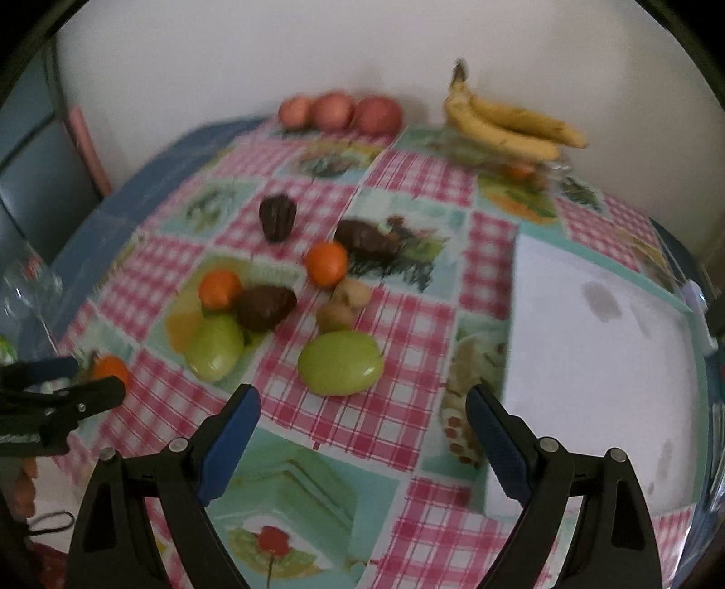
Q1. Camera-to-pixel column 423, row 146 range? Use meters.
A1. Pixel column 423, row 146 lies at roughly 0.355 m from the camera.

Q2. Estimate, in the real 3D scene, the distance from the white board at column 597, row 354 to pixel column 403, row 299. Use meters.
A2. A straight line from the white board at column 597, row 354 to pixel column 403, row 299 would be 0.178 m long.

Q3. Please report the distance between the lens and the white board at column 597, row 354. Use meters.
A3. The white board at column 597, row 354 sits 0.169 m from the camera.

Q4. Which of the two, pixel column 229, row 457 or pixel column 403, row 299, is further from the camera?
A4. Of pixel column 229, row 457 and pixel column 403, row 299, the more distant from the viewpoint is pixel column 403, row 299.

